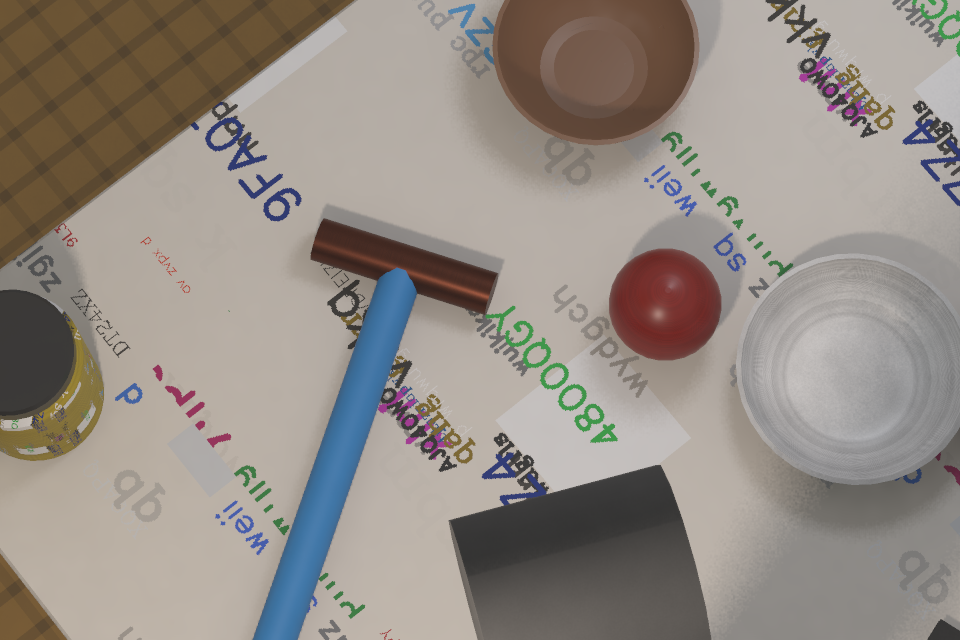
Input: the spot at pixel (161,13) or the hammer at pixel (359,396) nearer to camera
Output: The hammer at pixel (359,396) is nearer the lens.
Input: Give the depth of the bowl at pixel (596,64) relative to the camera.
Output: 1.88m or so.
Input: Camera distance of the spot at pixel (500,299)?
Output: The spot at pixel (500,299) sits about 1.85m away.
